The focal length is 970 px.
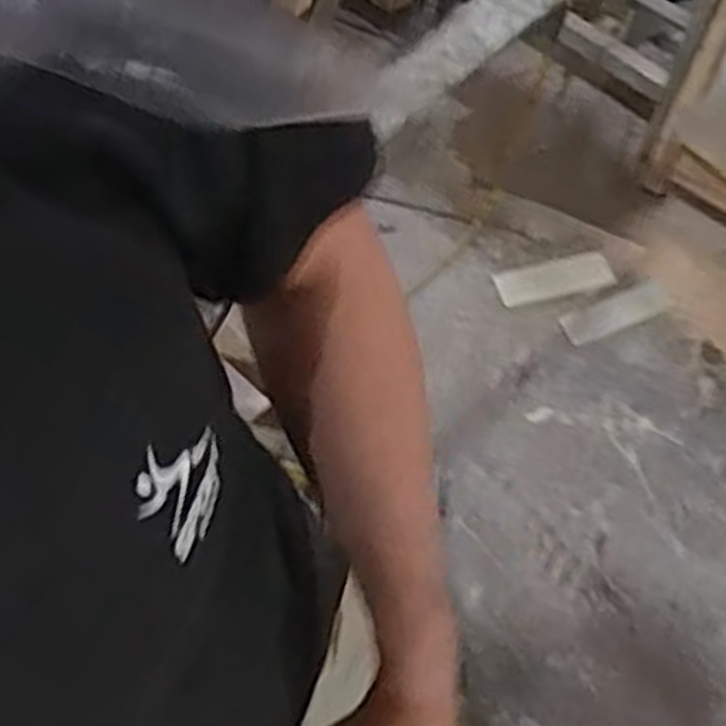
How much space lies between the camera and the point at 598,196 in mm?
1856

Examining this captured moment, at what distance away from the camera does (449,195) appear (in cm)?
188.9

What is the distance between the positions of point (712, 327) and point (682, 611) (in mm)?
532

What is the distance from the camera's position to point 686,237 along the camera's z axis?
183.5cm

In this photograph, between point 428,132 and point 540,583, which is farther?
point 428,132

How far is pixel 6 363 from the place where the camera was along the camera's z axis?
0.35 meters

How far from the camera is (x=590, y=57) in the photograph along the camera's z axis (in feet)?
6.21

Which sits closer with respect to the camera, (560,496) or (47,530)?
(47,530)

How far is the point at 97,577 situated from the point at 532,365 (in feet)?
4.49

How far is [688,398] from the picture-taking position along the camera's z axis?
1.64 m

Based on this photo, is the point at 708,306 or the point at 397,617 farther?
the point at 708,306

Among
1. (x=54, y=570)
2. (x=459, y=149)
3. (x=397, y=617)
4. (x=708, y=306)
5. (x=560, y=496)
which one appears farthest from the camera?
(x=459, y=149)

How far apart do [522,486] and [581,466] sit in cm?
10.7

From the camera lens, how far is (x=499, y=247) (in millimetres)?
1831

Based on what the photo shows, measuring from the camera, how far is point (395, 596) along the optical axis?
19.81 inches

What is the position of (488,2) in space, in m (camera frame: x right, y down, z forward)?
(0.134, -0.387, 1.032)

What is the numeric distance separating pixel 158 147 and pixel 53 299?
0.376 ft

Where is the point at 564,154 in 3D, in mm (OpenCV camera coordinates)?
(403, -418, 1920)

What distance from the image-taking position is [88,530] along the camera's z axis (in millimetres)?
355

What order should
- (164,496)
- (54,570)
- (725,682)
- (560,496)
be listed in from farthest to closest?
(560,496) > (725,682) > (54,570) > (164,496)

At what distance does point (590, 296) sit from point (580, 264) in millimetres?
67

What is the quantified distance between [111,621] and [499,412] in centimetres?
130.3

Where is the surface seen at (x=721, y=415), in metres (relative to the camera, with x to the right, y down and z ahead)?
(0.608, 0.089, 1.627)
